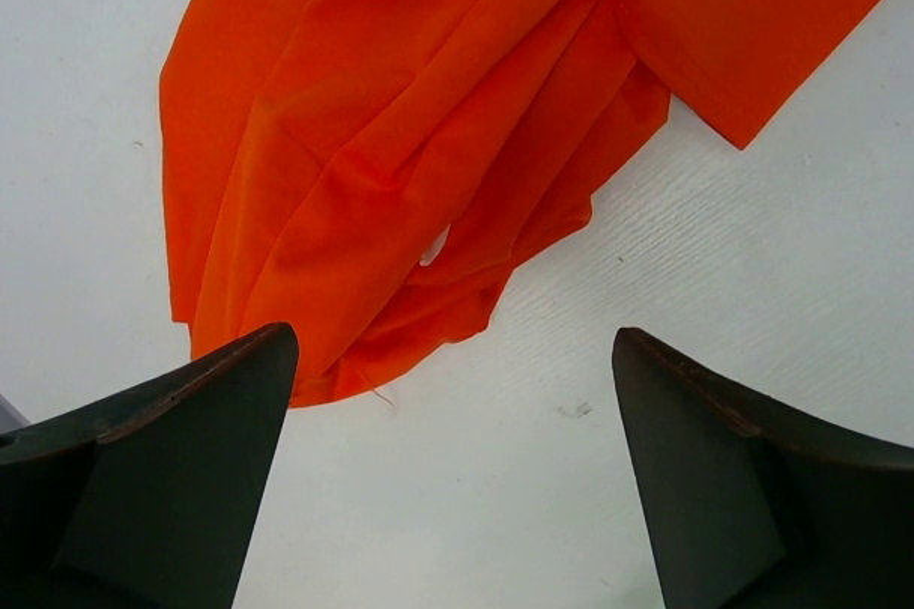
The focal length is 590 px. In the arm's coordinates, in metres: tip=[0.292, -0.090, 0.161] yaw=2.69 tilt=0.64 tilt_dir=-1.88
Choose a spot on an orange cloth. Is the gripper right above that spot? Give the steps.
Orange cloth: at (396, 71)
Where the gripper would land: (490, 250)
Gap right in the image ≈ -0.035 m
Gap up in the image ≈ 0.071 m
Image right, in the arm's axes = (cos(yaw), sin(yaw)) = (cos(2.69), sin(2.69)) = (-0.900, 0.436)
Image up, in the arm's axes = (-sin(yaw), cos(yaw)) = (-0.436, -0.900)
Move = gap right × image right + gap up × image up = -0.035 × (-0.900, 0.436) + 0.071 × (-0.436, -0.900) = (0.001, -0.079) m
Goal = tip + move = (0.292, -0.090) + (0.001, -0.079) = (0.293, -0.169) m
Length of the move = √(0.001² + (-0.079)²) = 0.079 m
Lined up (within 0.02 m)? 0.079 ≥ 0.02, so no
